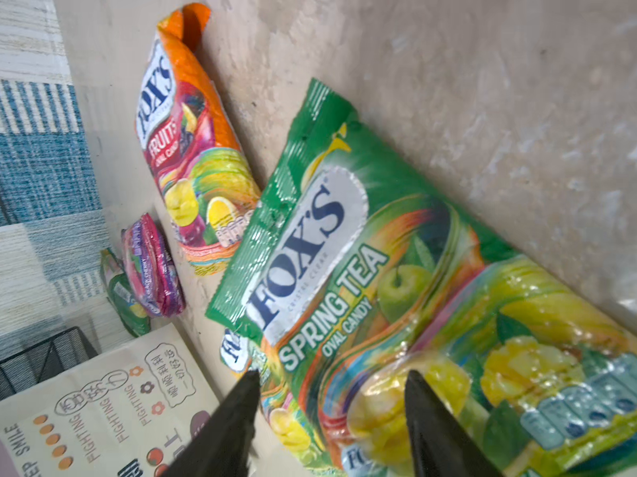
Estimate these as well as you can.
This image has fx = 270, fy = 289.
With a gradient filter shading the upper part of the frame, which of the glossy orange plastic packet @ 188,141 or the green packet @ 374,285 receives heavier shading? the glossy orange plastic packet
Scrolling through this picture from its lower end, which of the glossy orange plastic packet @ 188,141 or the green packet @ 374,285 do you come across first? the green packet
If they were exactly equal in size, which would fill more of the frame: the green packet @ 374,285 or the glossy orange plastic packet @ 188,141? the green packet
If the green packet @ 374,285 were put where the glossy orange plastic packet @ 188,141 is and the glossy orange plastic packet @ 188,141 where the green packet @ 374,285 is, would the glossy orange plastic packet @ 188,141 be moving toward the camera? yes
